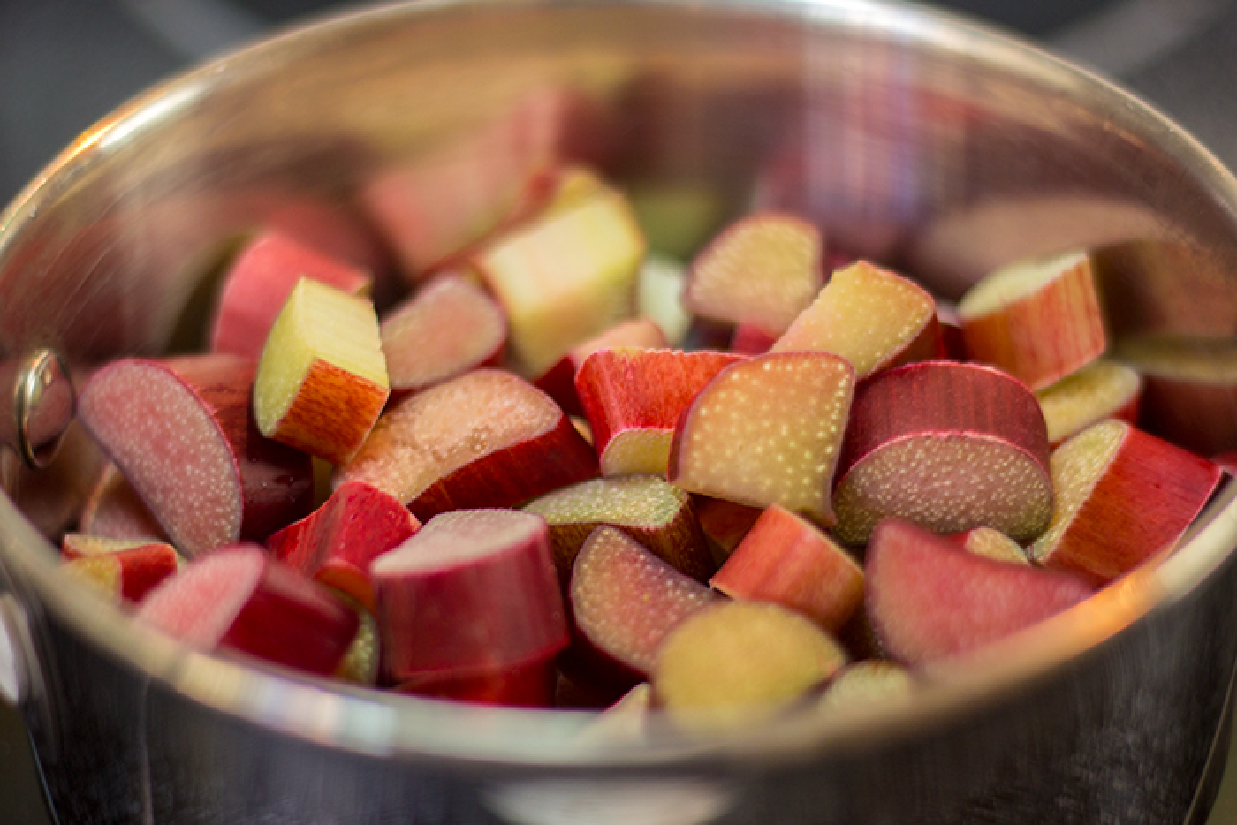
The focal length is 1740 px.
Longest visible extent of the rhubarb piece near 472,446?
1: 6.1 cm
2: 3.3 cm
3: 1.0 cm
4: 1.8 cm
2
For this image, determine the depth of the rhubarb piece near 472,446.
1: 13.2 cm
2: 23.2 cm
2
